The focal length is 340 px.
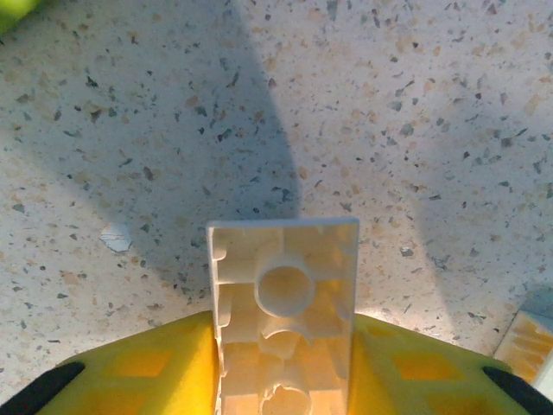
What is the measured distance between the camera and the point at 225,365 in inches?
3.14

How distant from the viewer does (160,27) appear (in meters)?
0.079

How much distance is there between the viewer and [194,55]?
81 millimetres

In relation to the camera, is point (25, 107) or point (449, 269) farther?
point (449, 269)

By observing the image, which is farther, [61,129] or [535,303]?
[535,303]

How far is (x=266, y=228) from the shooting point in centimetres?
7.0

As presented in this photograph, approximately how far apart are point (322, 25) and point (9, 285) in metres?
0.108

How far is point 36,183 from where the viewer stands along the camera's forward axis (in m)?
0.086

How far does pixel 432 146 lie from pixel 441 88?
15 millimetres

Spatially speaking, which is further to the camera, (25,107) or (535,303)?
(535,303)

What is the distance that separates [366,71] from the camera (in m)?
0.085

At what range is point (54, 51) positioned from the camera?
0.078 metres

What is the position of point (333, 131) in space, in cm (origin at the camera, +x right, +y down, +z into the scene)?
(1.5, -2.0, 8.8)

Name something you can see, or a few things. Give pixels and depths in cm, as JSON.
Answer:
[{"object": "held white brick", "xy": [285, 277], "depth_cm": 7.2}]

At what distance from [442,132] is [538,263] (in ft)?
0.176

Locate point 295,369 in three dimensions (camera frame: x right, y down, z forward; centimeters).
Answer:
(0.4, 3.7, 7.7)

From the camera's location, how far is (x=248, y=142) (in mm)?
87

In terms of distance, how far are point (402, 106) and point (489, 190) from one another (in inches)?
1.43
